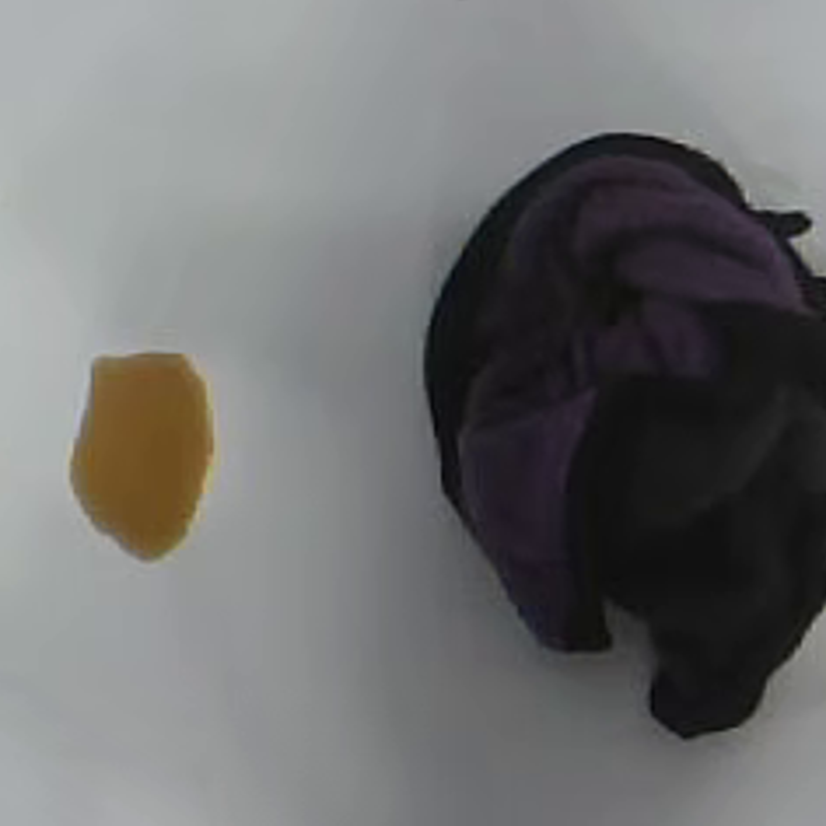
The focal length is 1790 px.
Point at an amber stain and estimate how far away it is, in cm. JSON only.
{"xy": [148, 421], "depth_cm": 41.7}
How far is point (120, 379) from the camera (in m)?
0.423
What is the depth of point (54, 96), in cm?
44.5
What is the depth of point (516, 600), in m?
0.338
